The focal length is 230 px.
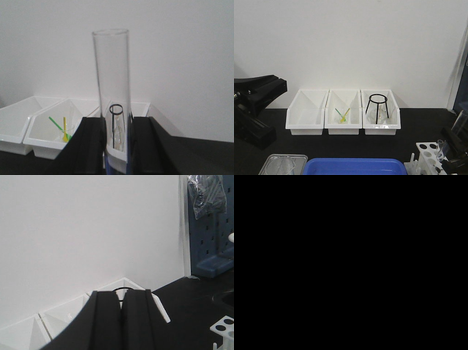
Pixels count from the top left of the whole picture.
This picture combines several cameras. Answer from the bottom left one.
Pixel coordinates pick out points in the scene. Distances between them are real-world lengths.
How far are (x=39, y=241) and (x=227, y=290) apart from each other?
27.44 inches

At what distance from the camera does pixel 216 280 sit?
93.6 centimetres

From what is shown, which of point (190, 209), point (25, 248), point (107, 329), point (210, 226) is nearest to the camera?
point (107, 329)

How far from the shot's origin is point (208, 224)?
962mm

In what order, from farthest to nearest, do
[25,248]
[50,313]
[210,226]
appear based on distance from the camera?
[210,226] > [50,313] > [25,248]

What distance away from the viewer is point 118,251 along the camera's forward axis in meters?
0.79

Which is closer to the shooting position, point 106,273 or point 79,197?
point 79,197

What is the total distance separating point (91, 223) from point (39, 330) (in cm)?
34.4

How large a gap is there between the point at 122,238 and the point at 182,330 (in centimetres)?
35.2

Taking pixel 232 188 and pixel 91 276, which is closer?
pixel 91 276

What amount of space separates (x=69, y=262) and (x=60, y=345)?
643 mm

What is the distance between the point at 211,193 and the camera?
83.8 centimetres

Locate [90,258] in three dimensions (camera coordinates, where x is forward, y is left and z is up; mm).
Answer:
(739, 88, 13)

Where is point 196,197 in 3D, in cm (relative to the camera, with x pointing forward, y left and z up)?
(82.1, -29.4, 24.0)

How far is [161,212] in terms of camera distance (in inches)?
33.36

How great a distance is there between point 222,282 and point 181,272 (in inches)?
6.55

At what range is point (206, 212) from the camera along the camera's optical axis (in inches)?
32.91

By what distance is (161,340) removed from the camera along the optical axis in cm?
8.2

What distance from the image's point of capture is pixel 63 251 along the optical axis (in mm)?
685

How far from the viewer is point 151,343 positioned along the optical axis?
80 millimetres

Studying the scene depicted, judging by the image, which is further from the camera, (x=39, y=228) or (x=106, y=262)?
(x=106, y=262)

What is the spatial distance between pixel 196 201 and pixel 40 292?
0.63 meters

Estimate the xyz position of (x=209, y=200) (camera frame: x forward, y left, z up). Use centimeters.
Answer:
(83.3, -34.8, 23.1)
